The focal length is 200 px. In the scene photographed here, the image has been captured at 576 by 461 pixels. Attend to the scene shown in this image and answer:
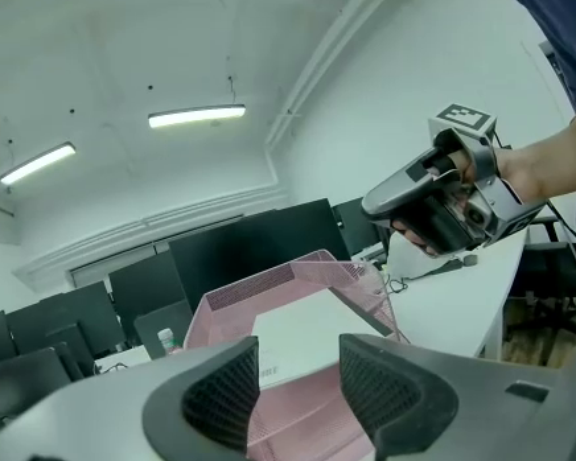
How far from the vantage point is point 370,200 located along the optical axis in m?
0.213

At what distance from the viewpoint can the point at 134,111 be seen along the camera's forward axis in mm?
2005

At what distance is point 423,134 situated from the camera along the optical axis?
154.2cm

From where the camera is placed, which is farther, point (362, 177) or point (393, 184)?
point (362, 177)

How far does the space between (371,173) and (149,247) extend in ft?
11.437

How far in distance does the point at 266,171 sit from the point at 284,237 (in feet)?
10.572

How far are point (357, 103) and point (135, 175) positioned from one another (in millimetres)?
3292

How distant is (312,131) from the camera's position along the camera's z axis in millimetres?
2866

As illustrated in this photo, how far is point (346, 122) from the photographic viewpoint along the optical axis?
7.466 ft

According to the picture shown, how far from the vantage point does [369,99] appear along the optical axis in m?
1.910

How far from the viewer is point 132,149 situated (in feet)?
8.226

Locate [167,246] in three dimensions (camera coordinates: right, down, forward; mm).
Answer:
(-2046, 252, 3098)

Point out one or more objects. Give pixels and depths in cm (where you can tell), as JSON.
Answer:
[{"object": "organizer", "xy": [270, 288], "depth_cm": 48.1}, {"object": "notebook", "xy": [307, 333]}]

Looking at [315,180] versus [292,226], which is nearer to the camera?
[292,226]

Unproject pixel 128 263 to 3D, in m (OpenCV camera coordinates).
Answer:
(-2.592, 0.508, 2.749)

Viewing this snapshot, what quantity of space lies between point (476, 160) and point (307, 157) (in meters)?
3.205

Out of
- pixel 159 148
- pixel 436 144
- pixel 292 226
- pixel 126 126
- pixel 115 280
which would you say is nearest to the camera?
pixel 436 144

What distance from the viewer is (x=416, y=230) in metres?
0.207
